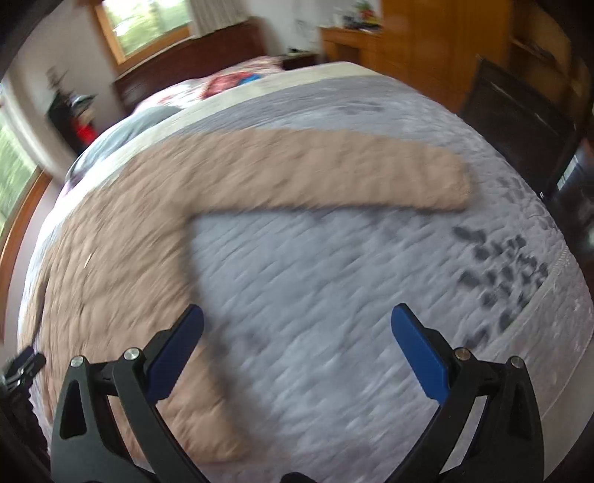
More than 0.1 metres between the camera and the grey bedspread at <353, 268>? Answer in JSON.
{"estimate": true}

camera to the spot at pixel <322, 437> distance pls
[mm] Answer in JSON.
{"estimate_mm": 150}

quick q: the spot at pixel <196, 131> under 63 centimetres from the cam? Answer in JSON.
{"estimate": true}

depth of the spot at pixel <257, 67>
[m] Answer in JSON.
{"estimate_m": 1.650}

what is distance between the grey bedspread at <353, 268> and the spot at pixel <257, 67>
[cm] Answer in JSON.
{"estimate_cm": 225.0}

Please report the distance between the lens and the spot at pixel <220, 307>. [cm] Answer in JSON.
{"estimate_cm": 22.9}

